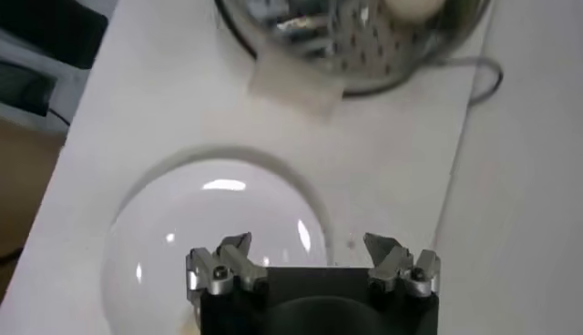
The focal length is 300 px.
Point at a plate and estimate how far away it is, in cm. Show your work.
Pixel: (219, 197)
Edge pixels: (101, 289), (299, 193)
Span in pixels = sqrt((299 - 101)^2 + (289 - 193)^2) = 220 px
Physical span ≈ 29.2 cm
Depth = focal length * physical span / span in pixels = 300 * 29.2 / 220 = 39.8 cm
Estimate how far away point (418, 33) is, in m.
0.358
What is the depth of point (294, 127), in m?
0.474
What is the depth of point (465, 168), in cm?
50.1
